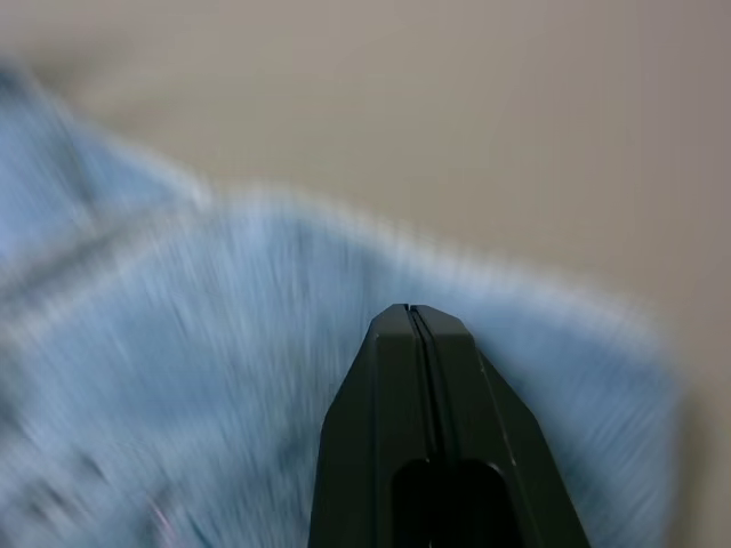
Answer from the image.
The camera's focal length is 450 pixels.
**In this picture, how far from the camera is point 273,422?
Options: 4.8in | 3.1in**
3.1in

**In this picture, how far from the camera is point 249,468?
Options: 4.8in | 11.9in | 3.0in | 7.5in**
3.0in

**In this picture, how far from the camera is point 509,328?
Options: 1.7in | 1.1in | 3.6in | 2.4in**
3.6in

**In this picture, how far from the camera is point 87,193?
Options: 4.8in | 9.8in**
4.8in

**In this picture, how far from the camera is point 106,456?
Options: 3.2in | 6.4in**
3.2in

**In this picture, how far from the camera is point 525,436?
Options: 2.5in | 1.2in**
2.5in

